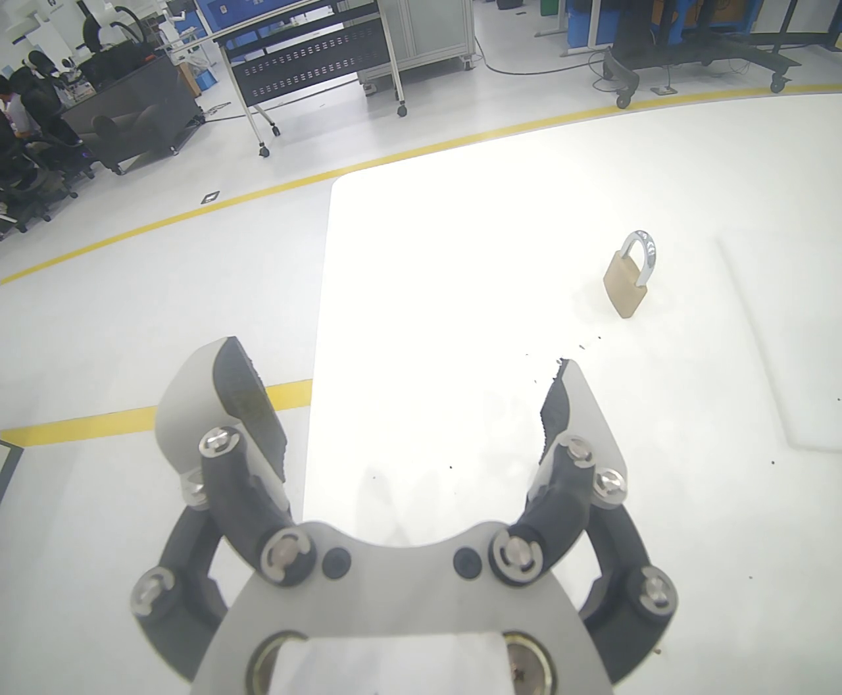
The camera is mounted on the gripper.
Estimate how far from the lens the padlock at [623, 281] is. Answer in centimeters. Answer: I'd estimate 23.8 centimeters.
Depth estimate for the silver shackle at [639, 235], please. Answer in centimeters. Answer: It's roughly 21.6 centimeters from the lens.
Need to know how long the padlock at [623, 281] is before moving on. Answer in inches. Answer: Estimated 2.4 inches.
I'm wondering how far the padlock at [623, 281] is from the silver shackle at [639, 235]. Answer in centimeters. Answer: About 3.6 centimeters apart.
